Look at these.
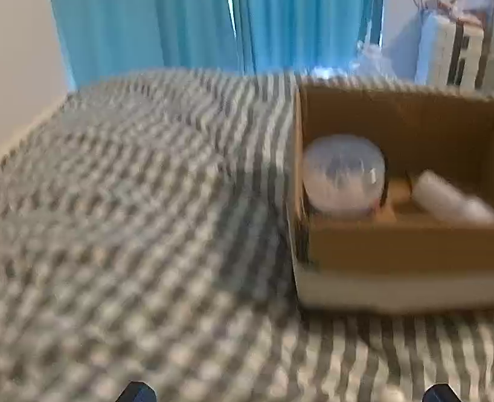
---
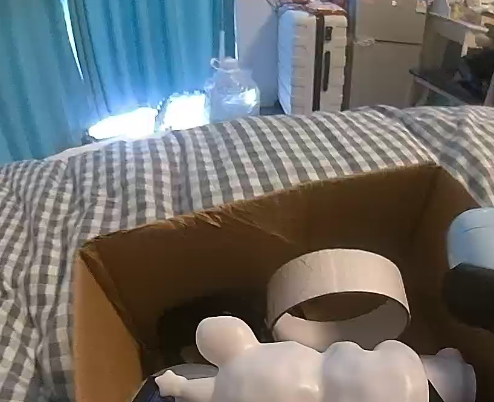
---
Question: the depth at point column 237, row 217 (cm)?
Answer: approximately 19.6 cm

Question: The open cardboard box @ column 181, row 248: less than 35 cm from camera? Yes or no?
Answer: yes

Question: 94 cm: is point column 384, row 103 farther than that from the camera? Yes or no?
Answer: yes

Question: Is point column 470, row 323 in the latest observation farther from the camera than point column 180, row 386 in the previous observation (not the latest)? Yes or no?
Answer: no

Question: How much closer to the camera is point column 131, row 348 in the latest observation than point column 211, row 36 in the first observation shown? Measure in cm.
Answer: 170.6 cm

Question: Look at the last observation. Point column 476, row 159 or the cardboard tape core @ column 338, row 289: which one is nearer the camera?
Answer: the cardboard tape core @ column 338, row 289

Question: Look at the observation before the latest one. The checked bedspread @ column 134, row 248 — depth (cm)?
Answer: approximately 25.2 cm

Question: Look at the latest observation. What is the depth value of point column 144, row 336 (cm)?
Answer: approximately 22.3 cm

